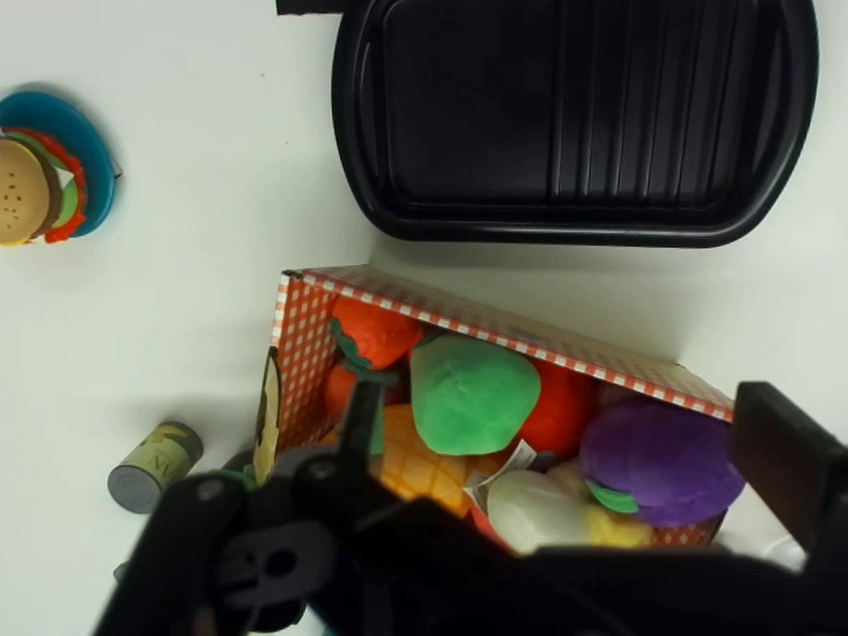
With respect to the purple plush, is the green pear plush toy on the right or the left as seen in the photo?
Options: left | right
left

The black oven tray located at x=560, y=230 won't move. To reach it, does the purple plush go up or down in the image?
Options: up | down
up

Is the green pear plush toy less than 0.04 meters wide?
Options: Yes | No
No

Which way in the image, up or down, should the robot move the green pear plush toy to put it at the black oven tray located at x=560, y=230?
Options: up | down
up

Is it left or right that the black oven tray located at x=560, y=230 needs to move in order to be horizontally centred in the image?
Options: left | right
left

